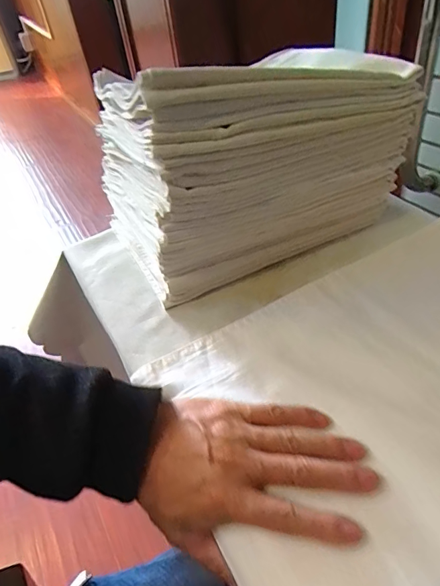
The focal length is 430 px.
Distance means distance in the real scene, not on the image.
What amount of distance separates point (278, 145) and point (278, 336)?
0.170 meters

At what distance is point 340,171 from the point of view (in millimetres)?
438

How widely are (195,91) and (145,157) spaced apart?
6.6 centimetres

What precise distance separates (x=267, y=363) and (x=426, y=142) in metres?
0.401

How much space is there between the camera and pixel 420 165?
0.611m

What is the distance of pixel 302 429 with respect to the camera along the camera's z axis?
0.314 meters

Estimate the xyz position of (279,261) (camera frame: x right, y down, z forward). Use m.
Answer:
(0.065, -0.035, 0.473)

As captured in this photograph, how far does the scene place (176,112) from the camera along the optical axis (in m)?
0.332

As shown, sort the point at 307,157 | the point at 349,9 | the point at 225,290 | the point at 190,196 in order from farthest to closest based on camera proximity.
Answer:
the point at 349,9
the point at 225,290
the point at 307,157
the point at 190,196

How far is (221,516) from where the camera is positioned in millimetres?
284

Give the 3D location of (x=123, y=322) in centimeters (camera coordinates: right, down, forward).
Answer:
(-9.8, 2.9, 43.9)

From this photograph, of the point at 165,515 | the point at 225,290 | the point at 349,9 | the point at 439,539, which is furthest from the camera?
the point at 349,9

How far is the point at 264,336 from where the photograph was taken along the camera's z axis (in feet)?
1.294

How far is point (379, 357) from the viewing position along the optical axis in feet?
1.184

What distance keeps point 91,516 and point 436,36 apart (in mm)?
1194

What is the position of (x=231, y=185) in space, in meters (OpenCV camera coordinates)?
(0.010, -0.094, 0.379)

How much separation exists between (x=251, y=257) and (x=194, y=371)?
0.141 meters

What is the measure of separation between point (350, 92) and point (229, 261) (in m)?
0.189

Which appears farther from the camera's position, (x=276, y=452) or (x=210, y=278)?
(x=210, y=278)

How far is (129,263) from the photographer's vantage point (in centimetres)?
50.1

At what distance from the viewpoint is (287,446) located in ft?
0.990

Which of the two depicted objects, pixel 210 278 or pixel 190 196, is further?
pixel 210 278

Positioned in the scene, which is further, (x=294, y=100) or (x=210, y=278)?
(x=210, y=278)
